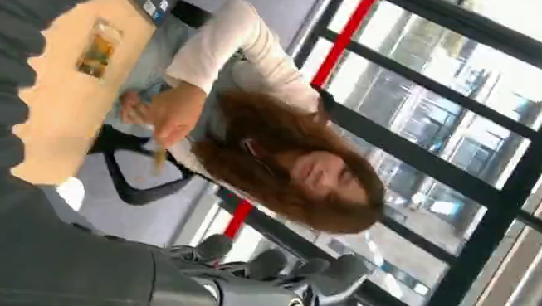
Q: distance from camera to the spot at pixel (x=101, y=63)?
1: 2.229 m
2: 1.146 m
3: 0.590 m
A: 3
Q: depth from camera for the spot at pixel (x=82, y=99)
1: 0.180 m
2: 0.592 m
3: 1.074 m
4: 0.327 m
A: 2
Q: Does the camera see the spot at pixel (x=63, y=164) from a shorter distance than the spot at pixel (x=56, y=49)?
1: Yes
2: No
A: 2
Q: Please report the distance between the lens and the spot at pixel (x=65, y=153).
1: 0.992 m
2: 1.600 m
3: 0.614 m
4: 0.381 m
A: 3
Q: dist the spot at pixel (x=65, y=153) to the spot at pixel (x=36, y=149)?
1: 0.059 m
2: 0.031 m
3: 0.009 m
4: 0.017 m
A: 1
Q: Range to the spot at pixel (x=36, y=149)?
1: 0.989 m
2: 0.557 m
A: 2
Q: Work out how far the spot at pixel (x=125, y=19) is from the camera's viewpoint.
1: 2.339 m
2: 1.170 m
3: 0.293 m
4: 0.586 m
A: 4
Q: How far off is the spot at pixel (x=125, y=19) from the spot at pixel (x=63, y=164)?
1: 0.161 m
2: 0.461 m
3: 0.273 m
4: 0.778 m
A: 3
